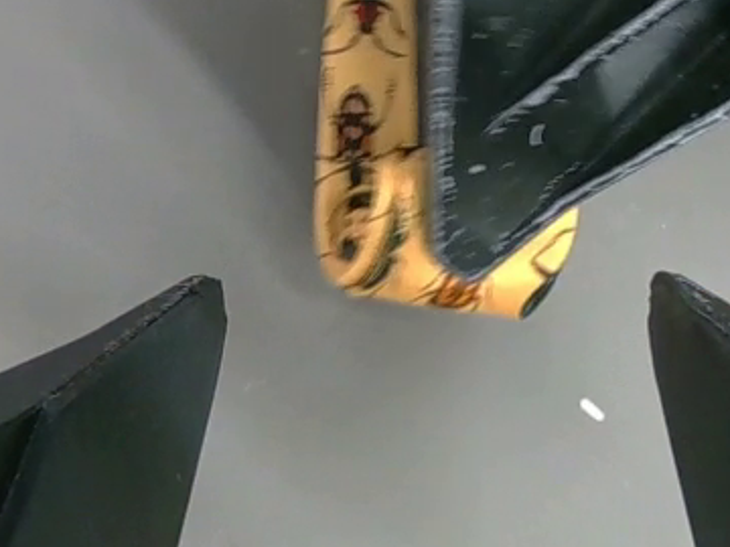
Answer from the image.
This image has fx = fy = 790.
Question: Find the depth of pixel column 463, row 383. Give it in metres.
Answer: Approximately 0.215 m

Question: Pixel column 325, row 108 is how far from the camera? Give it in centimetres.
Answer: Approximately 19.1 cm

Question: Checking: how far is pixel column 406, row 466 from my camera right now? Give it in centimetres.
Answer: Approximately 21.6 cm

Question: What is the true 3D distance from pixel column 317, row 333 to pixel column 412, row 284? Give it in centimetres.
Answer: Approximately 4.3 cm

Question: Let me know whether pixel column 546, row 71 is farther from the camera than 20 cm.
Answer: No

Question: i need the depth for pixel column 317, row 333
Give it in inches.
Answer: Approximately 8.2 in

